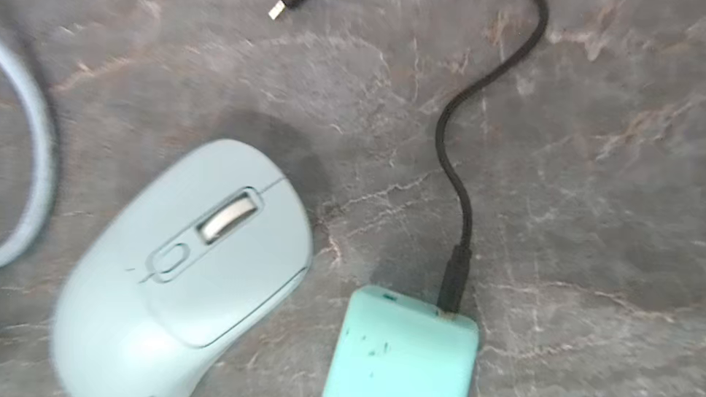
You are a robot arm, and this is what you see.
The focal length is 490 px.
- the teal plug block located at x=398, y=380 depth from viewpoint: 0.143 metres
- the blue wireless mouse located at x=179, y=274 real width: 0.054 metres
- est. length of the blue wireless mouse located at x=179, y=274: 0.099 metres
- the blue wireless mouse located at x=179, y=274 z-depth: 0.154 metres
